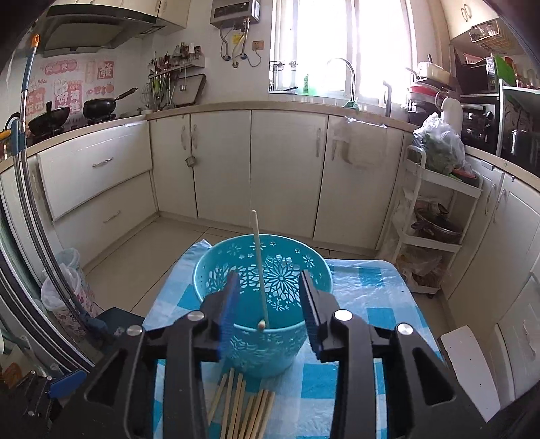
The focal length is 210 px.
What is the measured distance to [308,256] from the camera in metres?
0.227

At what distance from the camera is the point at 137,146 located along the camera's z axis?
1023 mm

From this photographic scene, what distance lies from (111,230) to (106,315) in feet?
1.814

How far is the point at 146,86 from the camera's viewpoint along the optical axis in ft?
4.210

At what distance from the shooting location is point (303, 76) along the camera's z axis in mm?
1216

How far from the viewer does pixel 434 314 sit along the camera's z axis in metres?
0.705

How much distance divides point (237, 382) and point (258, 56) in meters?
1.744

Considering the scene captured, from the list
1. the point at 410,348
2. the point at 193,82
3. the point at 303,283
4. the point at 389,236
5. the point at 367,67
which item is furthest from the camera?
the point at 193,82

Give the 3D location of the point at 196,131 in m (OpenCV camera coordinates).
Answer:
(-0.403, -0.528, 1.018)

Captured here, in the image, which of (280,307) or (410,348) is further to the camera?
(280,307)

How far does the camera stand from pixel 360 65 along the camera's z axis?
3.491 ft

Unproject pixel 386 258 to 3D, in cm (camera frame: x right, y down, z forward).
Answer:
(54.2, 14.6, 84.4)

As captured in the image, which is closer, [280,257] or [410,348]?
[410,348]

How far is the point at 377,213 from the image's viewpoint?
37.89 inches

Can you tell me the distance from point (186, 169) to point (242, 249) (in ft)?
3.557

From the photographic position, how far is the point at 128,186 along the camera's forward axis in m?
1.053

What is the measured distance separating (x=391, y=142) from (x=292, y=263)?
2.851 ft
